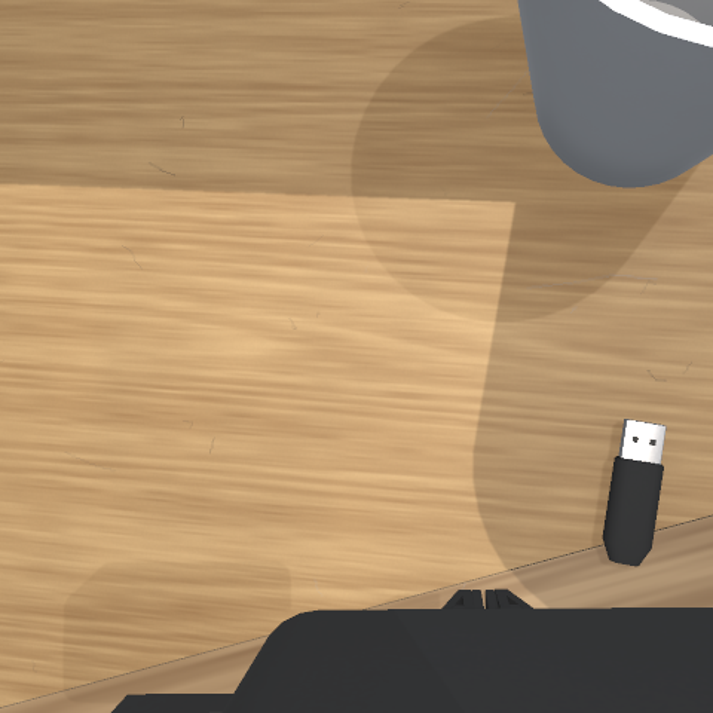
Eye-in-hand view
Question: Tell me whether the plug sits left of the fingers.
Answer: No

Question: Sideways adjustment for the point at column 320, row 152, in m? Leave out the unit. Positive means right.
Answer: -0.051

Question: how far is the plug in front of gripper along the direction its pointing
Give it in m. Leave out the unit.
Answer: 0.040

